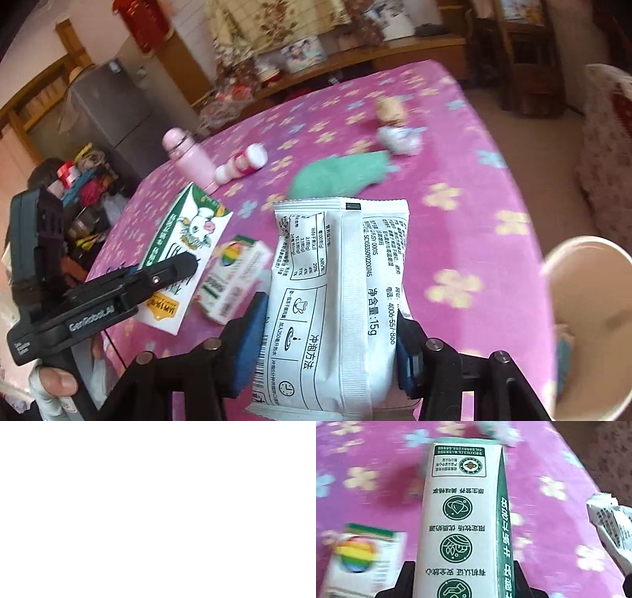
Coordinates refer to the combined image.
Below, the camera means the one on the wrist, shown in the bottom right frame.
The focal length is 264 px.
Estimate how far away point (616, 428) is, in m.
0.83
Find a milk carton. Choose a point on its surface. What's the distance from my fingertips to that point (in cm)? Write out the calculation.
Where the fingertips would meet: at (457, 569), depth ~ 13.1 cm
Milk carton: at (465, 571), depth ~ 8.8 cm
Forward = object depth - fingertip depth = 8.8 - 13.1 = -4.3 cm
Right of the fingertips ~ 0.3 cm
Down from the fingertips ~ -1.0 cm
Total distance = sqrt(forward**2 + right**2 + down**2) = sqrt((-4.3)**2 + 0.3**2 + (-1.0)**2) = 4.4 cm
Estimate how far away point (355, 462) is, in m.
0.29
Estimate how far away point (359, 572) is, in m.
0.18
